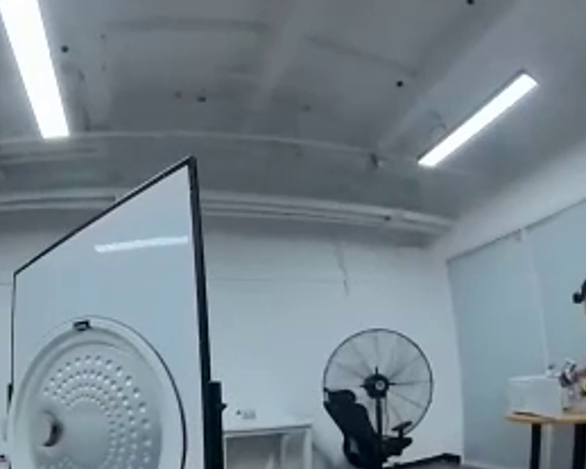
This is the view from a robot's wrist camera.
<question>Which is the far one, the point at column 326, row 166 or the point at column 329, row 384?
1) the point at column 326, row 166
2) the point at column 329, row 384</question>
<answer>1)</answer>
<question>Find the distance between the pedestal fan at column 376, row 384 and the camera.
1) 134 cm
2) 241 cm</question>
<answer>2)</answer>
<question>I want to know how far the point at column 98, row 105 is from the camera.
1) 941 cm
2) 158 cm
3) 286 cm
4) 519 cm</question>
<answer>3)</answer>
<question>Please report the distance between the lens and the point at column 397, row 100.
1) 676 cm
2) 383 cm
3) 1192 cm</question>
<answer>2)</answer>
<question>Guess how far the point at column 127, row 141 is from the lens.
1) 187 cm
2) 315 cm</question>
<answer>2)</answer>
<question>Distance of the pedestal fan at column 376, row 384 relative to the point at column 80, row 384?
1) 244 cm
2) 424 cm
3) 140 cm
4) 81 cm</question>
<answer>1)</answer>
<question>Based on this photo, what's the distance between the point at column 419, row 284 and the point at column 329, row 384?
1) 62 cm
2) 119 cm
3) 229 cm
4) 438 cm</question>
<answer>3)</answer>
<question>What distance separates the point at column 80, row 384 from the camera?
1) 30 cm
2) 18 cm</question>
<answer>1)</answer>
